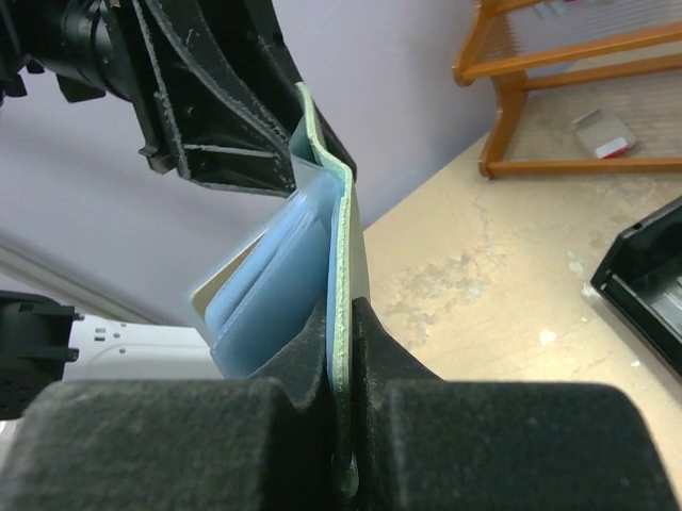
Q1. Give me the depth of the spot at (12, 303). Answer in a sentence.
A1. The spot at (12, 303) lies at roughly 13.8 inches from the camera.

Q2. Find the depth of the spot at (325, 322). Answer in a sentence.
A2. The camera is separated from the spot at (325, 322) by 4.5 inches.

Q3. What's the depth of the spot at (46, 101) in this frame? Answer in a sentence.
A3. Along the camera's viewing axis, the spot at (46, 101) is 19.8 inches out.

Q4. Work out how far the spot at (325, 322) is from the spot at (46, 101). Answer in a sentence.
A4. Measured point to point, the spot at (325, 322) and the spot at (46, 101) are 22.6 inches apart.

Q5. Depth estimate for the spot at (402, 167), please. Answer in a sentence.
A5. The camera is separated from the spot at (402, 167) by 28.2 inches.

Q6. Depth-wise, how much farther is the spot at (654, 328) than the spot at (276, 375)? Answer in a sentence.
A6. From the viewpoint, the spot at (654, 328) is farther than the spot at (276, 375) by approximately 11.4 inches.

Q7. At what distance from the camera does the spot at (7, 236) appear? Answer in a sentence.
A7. The spot at (7, 236) lies at roughly 22.9 inches from the camera.

